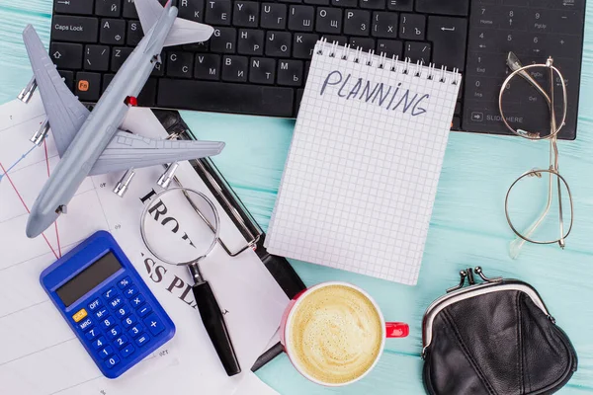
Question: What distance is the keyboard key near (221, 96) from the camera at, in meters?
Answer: 0.630

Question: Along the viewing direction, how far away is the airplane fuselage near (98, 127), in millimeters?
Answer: 598

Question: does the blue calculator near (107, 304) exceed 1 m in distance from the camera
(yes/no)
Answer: no

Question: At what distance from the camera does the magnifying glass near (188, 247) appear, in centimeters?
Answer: 64.3

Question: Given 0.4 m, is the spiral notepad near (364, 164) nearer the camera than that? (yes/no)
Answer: no

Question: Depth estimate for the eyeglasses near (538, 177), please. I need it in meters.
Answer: 0.654

